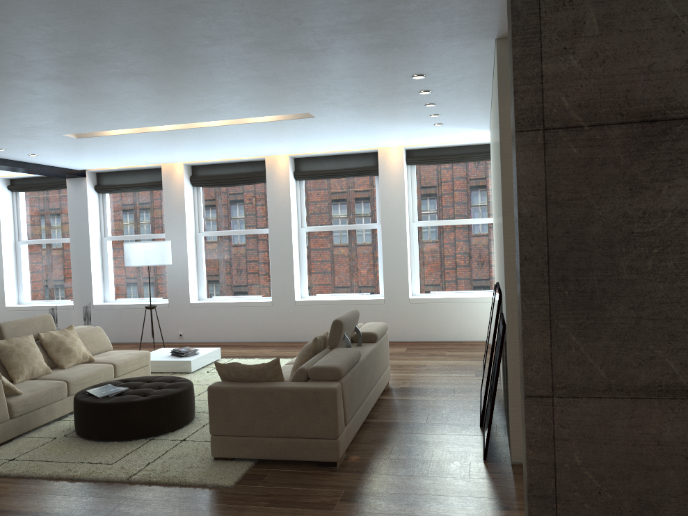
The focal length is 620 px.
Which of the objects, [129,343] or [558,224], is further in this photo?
[129,343]

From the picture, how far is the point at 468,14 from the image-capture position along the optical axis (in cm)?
378

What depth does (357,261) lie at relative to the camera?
10.0 m

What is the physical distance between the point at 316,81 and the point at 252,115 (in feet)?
4.90

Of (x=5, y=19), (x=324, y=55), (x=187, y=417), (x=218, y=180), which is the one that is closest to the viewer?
(x=5, y=19)

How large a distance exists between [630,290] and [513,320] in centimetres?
211

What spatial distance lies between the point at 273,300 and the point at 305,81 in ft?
17.5

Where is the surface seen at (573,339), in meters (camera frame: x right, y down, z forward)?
(0.86, 0.31, 2.31)

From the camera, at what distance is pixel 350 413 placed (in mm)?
4849

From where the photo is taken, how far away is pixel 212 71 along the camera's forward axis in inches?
190

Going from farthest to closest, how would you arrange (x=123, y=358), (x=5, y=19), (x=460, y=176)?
1. (x=460, y=176)
2. (x=123, y=358)
3. (x=5, y=19)

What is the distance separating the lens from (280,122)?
6979 millimetres

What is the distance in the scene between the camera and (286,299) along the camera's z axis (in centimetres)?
997

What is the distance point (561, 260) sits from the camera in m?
2.31

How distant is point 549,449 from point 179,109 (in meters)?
4.98

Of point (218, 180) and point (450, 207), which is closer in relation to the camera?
point (450, 207)

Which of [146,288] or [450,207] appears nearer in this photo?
[450,207]

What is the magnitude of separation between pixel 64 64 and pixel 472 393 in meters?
4.76

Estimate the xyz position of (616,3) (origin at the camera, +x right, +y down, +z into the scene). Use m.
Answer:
(0.99, -0.92, 2.23)

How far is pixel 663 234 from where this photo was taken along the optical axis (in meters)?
2.23

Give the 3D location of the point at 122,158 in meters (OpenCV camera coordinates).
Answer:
(-3.36, -1.51, 9.37)

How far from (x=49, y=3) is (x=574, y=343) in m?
3.16

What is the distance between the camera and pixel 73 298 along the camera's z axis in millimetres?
10828
